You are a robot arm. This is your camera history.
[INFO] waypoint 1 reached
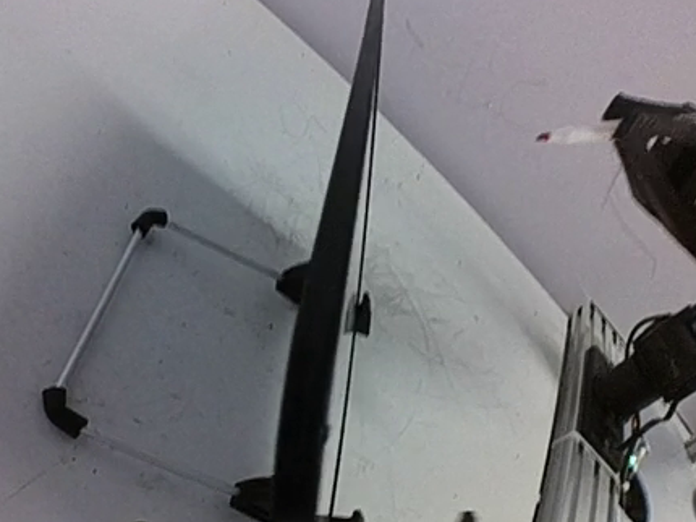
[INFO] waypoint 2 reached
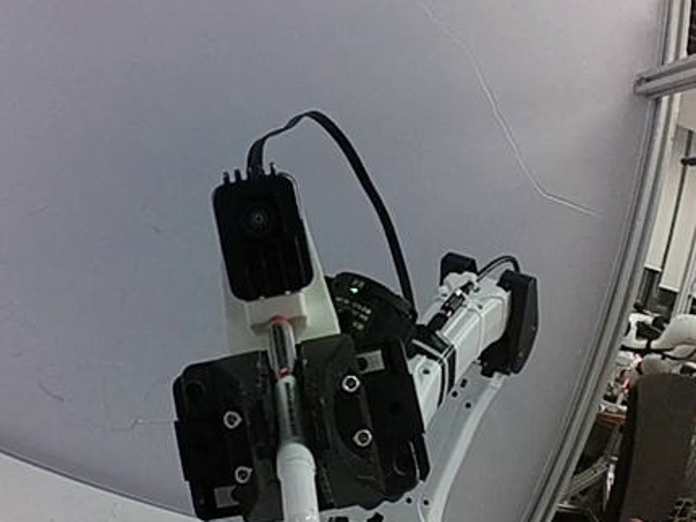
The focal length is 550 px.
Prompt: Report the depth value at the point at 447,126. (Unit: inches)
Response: 26.5

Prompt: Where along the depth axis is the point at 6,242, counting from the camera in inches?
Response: 27.1

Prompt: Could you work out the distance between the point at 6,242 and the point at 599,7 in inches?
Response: 35.3

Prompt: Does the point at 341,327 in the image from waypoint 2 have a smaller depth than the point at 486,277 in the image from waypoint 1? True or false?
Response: True.

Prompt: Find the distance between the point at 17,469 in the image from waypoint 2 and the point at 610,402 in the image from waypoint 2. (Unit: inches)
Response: 69.9

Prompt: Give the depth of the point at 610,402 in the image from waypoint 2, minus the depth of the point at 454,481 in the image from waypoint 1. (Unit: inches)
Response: 54.1

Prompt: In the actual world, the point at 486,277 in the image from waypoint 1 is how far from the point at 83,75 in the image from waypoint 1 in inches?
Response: 18.4

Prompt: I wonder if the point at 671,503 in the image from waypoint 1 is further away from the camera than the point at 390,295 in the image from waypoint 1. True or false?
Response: True.

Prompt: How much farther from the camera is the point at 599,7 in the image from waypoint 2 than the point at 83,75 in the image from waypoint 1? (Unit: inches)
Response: 10.3

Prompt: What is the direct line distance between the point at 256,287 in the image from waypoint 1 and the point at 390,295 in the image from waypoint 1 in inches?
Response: 5.4

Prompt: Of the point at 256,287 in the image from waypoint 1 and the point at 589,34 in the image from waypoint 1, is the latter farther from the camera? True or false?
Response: True.

